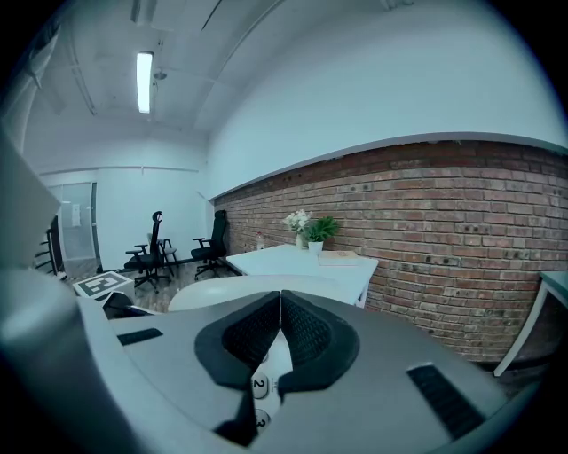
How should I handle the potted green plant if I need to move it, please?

Please grip it gently by the pot and keep it upright, avoiding the leaves.

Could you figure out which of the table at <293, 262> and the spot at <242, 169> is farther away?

The spot at <242, 169>.

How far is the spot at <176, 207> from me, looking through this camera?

~2392 mm.

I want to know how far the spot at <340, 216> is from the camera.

~903 mm.

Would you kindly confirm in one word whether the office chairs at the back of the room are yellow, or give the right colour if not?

Black

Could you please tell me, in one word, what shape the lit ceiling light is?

Rectangular

